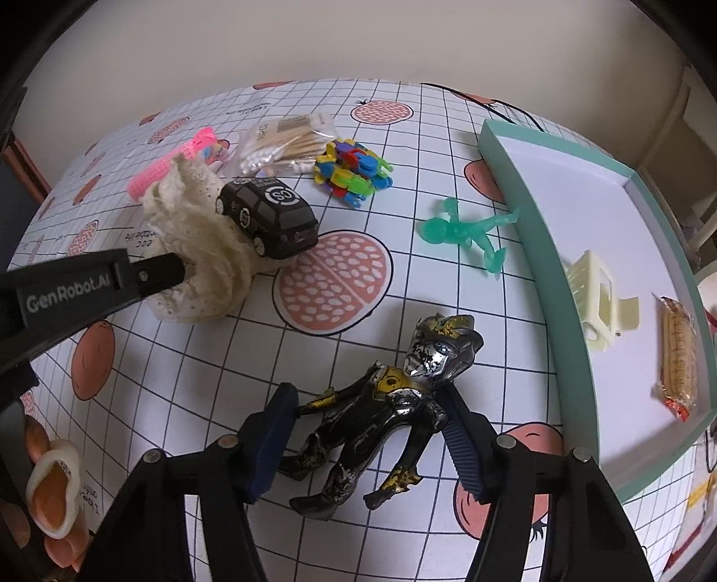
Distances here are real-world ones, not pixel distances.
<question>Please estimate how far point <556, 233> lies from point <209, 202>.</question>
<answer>approx. 229mm</answer>
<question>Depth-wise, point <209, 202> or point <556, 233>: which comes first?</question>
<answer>point <209, 202></answer>
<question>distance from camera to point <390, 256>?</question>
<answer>approx. 154mm</answer>
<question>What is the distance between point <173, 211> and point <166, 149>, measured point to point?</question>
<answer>approx. 239mm</answer>
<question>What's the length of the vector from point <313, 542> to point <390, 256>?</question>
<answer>approx. 156mm</answer>
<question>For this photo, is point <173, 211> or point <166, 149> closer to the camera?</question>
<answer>point <173, 211></answer>
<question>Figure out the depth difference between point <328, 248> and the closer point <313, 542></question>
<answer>approx. 63mm</answer>
